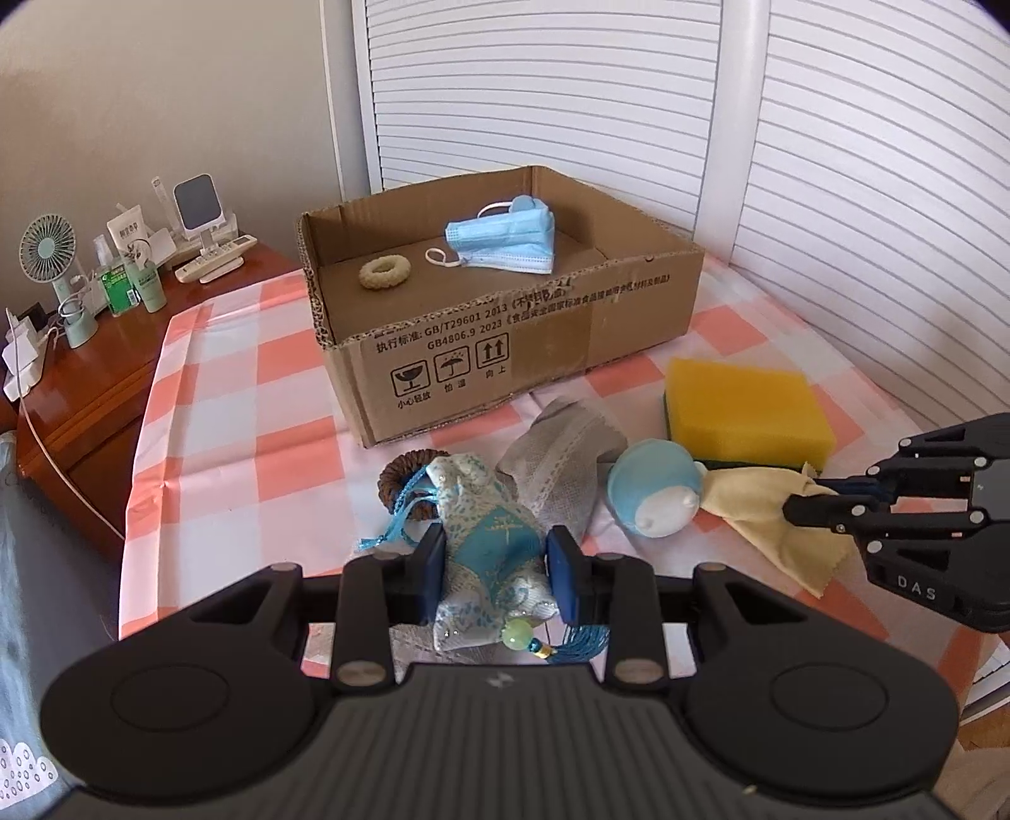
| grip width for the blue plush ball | 4 cm |
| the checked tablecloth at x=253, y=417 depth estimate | 29 cm |
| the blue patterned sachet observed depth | 14 cm |
